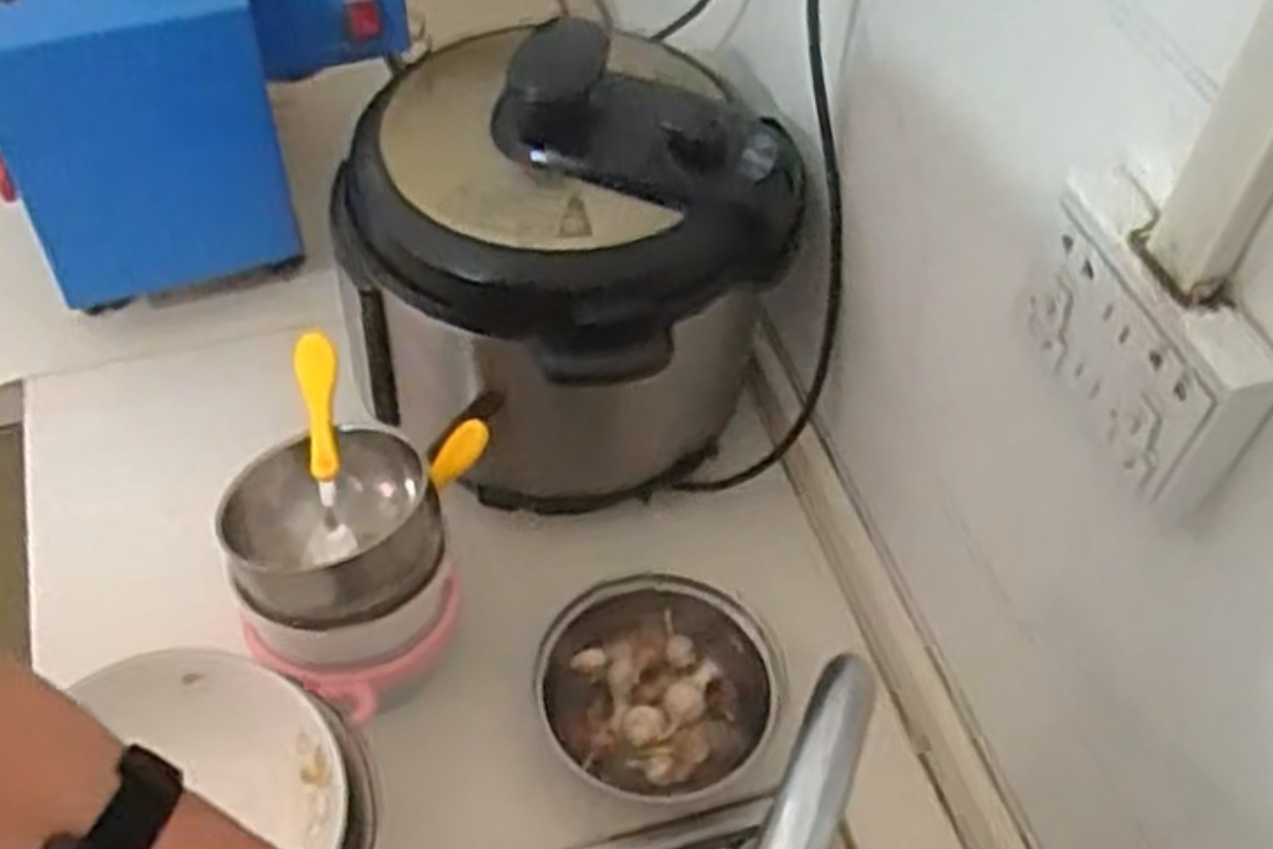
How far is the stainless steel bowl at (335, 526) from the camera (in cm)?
67.6
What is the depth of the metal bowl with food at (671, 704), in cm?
75.2
